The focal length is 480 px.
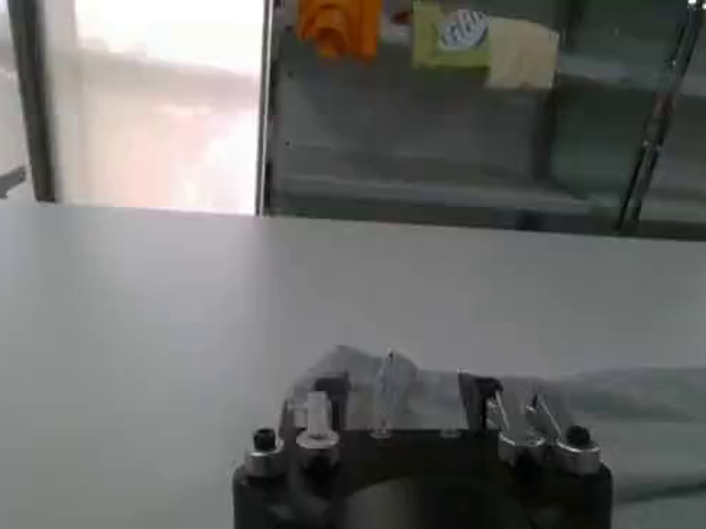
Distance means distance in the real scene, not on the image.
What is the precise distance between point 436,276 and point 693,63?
5.856 feet

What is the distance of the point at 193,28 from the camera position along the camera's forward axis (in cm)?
151.1

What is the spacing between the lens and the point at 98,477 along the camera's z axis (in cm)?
22.4

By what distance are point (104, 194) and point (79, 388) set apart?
61.98 inches

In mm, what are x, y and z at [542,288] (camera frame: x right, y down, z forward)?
(208, 26, 508)

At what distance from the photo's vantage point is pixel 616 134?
51.12 inches

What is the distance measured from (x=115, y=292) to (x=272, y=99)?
2.245ft

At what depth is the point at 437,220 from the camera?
1615 millimetres

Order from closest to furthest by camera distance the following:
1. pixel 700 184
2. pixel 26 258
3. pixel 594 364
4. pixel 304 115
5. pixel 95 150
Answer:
pixel 594 364 → pixel 26 258 → pixel 304 115 → pixel 95 150 → pixel 700 184

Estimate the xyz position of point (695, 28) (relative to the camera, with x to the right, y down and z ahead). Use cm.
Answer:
(81.1, -56.1, 108.0)

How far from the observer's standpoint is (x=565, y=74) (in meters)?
1.193

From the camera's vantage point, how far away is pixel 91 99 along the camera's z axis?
1554 mm

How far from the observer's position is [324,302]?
417mm

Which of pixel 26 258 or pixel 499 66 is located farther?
pixel 499 66

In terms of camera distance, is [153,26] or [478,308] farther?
[153,26]

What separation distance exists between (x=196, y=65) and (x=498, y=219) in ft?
3.696

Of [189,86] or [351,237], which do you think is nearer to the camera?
[351,237]

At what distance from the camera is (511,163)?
1635mm

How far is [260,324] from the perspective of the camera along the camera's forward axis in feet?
1.218

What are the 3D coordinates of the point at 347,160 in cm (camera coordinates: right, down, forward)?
(-1.5, -30.2, 138.6)

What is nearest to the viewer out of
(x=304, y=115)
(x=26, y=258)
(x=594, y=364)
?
(x=594, y=364)

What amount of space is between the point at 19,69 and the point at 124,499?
171.0cm

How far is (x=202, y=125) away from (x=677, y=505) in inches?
64.79
